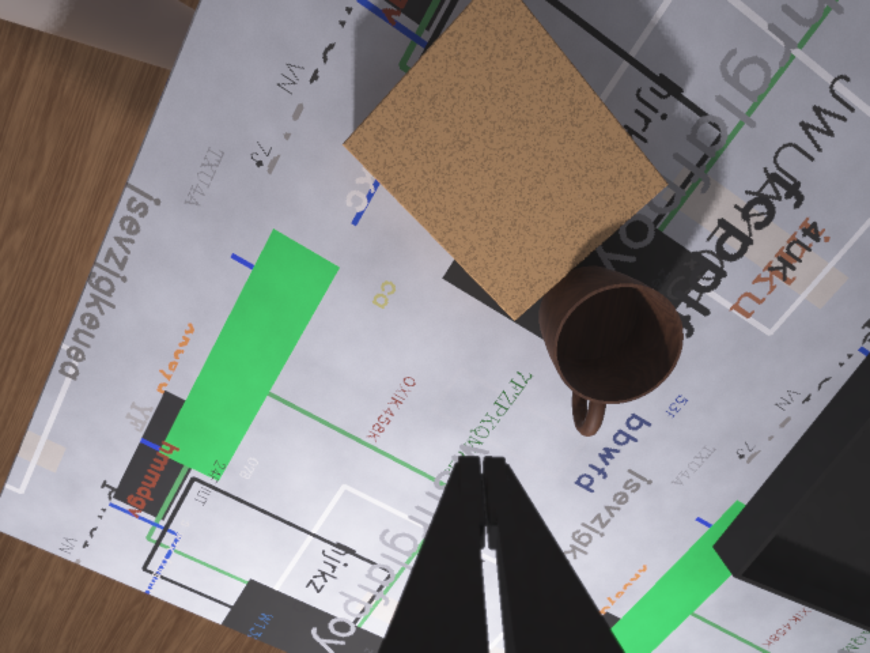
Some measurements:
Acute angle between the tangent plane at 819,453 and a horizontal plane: 90 deg
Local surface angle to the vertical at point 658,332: 3 deg
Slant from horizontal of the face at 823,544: 0 deg
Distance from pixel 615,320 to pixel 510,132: 142 millimeters
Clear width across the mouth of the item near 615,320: 67 millimeters
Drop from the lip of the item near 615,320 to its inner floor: 54 millimeters
